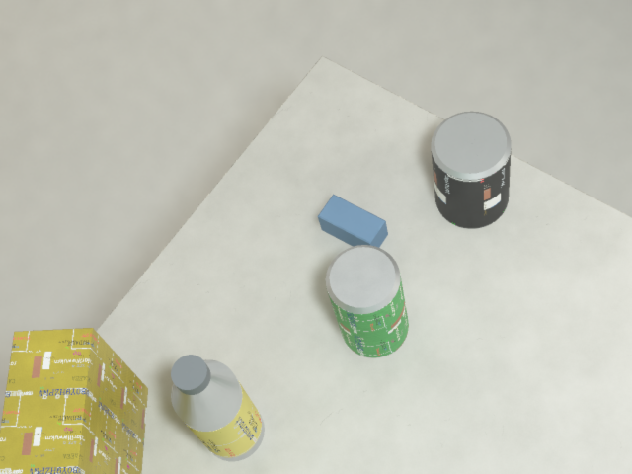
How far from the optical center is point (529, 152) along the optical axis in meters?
2.014

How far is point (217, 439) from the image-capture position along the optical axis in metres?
0.917

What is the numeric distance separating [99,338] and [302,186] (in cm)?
30.4

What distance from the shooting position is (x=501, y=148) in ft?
3.168

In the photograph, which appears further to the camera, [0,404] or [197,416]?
[0,404]

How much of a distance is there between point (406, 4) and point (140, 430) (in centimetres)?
143.4

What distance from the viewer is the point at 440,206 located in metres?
1.046

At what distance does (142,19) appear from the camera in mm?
2295

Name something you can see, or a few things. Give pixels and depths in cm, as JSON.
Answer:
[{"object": "can", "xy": [368, 300], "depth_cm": 90.5}, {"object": "block", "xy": [352, 223], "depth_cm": 104.0}]

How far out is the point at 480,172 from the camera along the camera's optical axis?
95.8cm

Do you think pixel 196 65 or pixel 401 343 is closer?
pixel 401 343

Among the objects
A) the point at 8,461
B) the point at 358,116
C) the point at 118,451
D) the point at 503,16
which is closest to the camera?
the point at 8,461

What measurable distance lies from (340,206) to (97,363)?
299mm

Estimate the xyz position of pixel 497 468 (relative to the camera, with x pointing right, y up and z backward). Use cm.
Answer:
(16.4, -20.9, -94.7)

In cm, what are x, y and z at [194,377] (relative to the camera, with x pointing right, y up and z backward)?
(-9.8, -11.3, -84.1)

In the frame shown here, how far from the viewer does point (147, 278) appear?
1083 millimetres

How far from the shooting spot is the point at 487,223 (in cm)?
104.5

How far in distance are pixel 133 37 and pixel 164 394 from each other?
4.612ft
